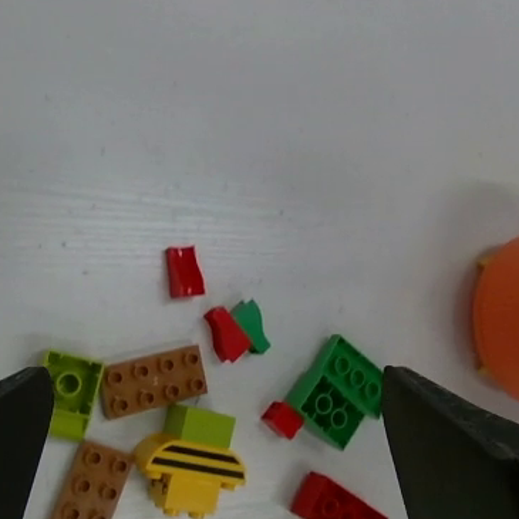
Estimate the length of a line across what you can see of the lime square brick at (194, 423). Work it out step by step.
Real span ≈ 4.1 cm
Edge pixels: (166, 417), (232, 433)
Span in pixels = √((232 − 166)² + (433 − 417)²) = 68 px
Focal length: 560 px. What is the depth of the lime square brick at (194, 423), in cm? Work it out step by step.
Distance from the camera = focal length × real span ÷ span in pixels = 560 × 4.1 ÷ 68 = 33.8 cm
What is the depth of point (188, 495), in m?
0.316
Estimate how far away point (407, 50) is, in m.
0.445
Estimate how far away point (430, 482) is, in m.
0.115
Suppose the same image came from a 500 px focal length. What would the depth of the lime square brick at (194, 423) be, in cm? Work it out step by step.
Distance from the camera = focal length × real span ÷ span in pixels = 500 × 4.1 ÷ 68 = 30.1 cm
